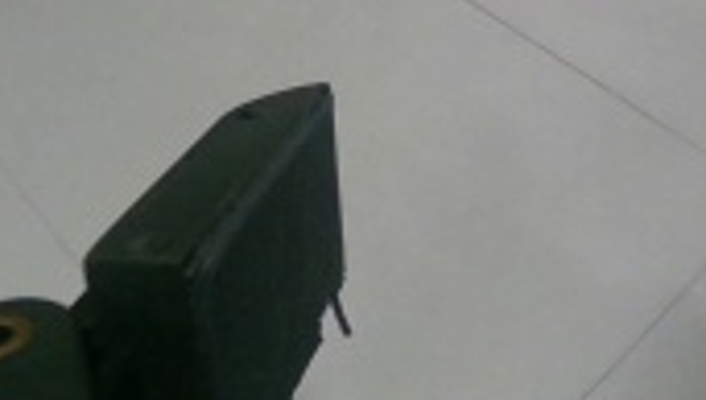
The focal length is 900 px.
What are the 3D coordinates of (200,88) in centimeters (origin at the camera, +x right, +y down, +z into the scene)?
(-3.1, -2.4, 20.1)

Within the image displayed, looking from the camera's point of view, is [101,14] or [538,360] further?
[101,14]

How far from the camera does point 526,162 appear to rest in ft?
0.544

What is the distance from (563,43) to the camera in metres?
0.178

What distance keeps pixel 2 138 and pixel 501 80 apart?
0.107 metres

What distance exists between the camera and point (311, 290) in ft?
0.307

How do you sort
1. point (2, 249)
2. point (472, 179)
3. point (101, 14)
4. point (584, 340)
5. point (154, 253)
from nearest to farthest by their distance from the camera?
point (154, 253), point (584, 340), point (472, 179), point (2, 249), point (101, 14)

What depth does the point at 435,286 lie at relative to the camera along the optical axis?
15.8 cm

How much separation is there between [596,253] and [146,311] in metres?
0.098

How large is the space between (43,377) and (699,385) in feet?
0.329

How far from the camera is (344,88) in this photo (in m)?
0.189

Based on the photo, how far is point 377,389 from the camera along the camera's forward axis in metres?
0.152

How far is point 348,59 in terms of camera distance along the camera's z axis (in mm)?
193

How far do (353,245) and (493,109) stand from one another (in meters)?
0.038

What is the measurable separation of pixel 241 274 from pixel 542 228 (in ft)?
0.298

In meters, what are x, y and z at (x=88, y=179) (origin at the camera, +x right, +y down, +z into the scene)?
(-0.051, -0.005, 0.196)

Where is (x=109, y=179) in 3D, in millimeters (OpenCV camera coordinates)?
(-47, -5, 195)

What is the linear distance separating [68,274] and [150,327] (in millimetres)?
119

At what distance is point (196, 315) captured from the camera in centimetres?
7.1

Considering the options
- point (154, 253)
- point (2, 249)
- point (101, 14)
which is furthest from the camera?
point (101, 14)

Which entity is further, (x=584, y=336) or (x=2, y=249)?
(x=2, y=249)

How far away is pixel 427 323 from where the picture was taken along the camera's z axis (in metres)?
0.155
